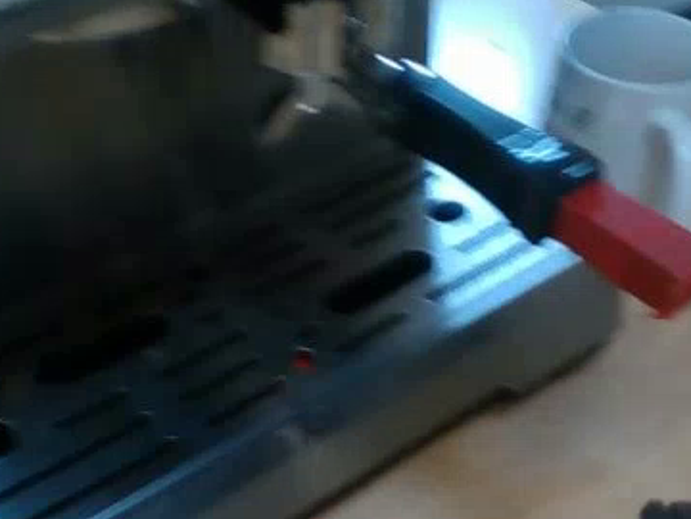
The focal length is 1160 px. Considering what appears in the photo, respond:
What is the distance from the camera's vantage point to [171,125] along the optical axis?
466mm

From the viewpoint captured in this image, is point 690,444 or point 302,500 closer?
point 302,500

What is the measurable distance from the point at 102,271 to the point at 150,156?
0.051m

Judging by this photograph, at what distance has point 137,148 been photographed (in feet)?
1.506

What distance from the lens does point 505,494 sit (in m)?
0.463

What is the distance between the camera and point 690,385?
1.706ft

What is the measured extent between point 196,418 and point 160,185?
0.362 feet

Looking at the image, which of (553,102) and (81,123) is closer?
(81,123)

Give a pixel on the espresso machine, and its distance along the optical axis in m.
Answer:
[79, 237], 0.459 m

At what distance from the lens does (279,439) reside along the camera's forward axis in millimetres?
409

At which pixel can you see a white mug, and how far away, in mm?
(638, 93), 538 mm

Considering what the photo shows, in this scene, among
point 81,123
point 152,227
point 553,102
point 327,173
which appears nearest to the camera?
point 81,123

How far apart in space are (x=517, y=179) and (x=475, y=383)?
0.132 meters

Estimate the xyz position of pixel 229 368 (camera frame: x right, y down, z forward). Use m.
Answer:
(-0.044, 0.041, 0.433)

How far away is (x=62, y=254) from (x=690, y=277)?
0.245m

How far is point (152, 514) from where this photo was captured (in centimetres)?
37.9

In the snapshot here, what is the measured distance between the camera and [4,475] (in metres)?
0.385

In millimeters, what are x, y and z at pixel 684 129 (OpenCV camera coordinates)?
(152, -58, 533)

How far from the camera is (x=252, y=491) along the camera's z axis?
39.9cm
